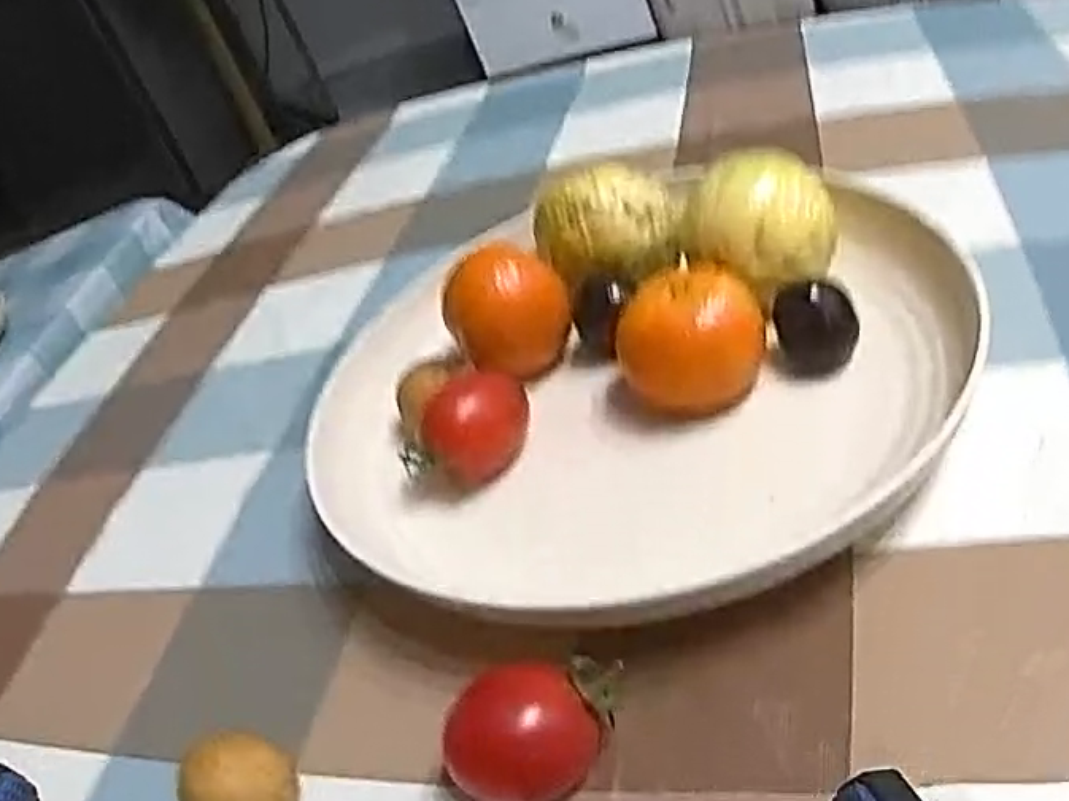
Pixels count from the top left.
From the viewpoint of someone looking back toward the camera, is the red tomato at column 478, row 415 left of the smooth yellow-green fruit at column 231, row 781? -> yes
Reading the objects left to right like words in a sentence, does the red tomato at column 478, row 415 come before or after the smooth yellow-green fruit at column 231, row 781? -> after
